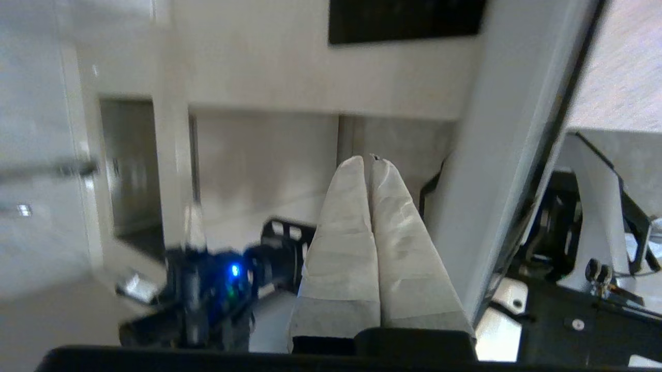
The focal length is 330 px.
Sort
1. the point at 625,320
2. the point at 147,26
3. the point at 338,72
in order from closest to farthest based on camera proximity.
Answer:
1. the point at 625,320
2. the point at 338,72
3. the point at 147,26

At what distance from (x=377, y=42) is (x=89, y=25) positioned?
2.852ft

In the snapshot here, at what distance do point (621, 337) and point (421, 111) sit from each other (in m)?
0.354

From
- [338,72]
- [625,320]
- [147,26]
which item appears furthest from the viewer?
[147,26]

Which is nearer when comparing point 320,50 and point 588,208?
point 320,50

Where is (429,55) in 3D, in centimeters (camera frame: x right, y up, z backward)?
(12.2, 16.4, -41.1)

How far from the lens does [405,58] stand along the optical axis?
430 millimetres

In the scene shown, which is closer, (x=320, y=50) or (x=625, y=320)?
(x=625, y=320)

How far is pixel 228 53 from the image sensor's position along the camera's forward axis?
2.086 ft

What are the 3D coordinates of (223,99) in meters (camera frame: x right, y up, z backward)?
(-0.222, 0.179, -0.681)

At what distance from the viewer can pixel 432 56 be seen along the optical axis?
41.0 centimetres

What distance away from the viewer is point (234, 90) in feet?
2.150

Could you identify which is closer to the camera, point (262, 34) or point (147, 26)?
point (262, 34)

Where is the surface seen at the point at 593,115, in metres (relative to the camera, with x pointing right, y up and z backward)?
(0.270, 0.073, -0.338)

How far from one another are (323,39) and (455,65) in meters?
0.204

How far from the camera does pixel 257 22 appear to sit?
0.572 metres

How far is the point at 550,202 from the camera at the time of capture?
0.863 m

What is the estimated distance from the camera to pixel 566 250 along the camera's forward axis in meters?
0.848

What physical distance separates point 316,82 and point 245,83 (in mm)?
174

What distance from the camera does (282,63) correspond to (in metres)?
0.560

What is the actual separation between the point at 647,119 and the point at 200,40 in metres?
0.714

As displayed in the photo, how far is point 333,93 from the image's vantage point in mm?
514

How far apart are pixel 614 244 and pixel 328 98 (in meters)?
0.787
